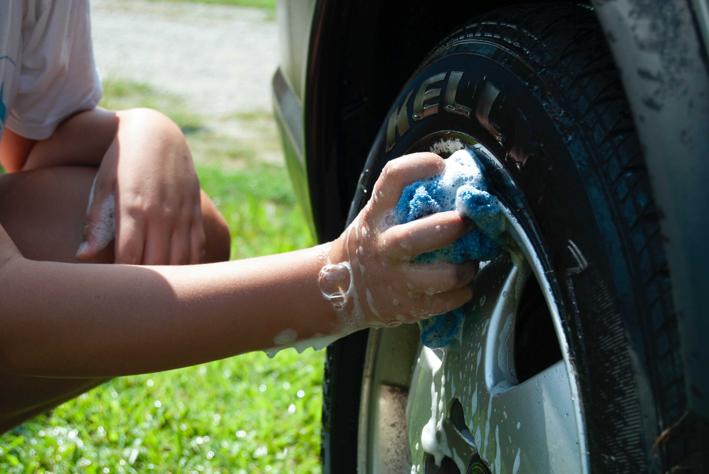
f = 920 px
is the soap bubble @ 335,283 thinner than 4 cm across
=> yes
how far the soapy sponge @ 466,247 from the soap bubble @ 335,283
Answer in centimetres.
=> 11.1 cm
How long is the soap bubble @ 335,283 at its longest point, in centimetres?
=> 3.4 cm
